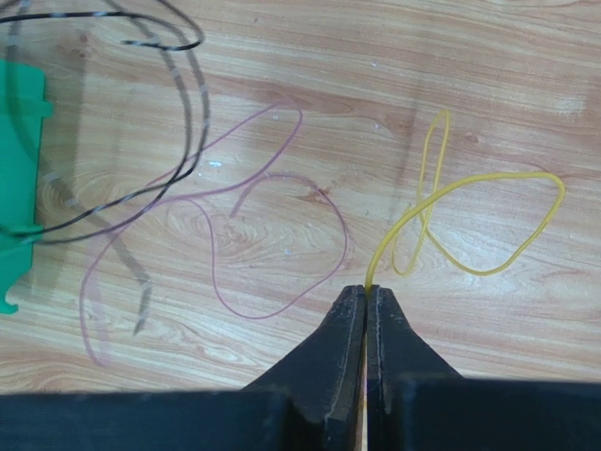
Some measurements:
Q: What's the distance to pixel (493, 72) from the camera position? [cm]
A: Depth: 33 cm.
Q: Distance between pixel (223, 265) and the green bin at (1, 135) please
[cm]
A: Roughly 16 cm in a straight line.
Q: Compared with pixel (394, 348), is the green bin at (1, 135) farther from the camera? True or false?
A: true
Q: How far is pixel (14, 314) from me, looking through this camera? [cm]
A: Maybe 42 cm.
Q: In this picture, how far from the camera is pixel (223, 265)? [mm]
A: Its depth is about 382 mm.
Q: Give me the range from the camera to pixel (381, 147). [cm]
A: It's roughly 35 cm from the lens.
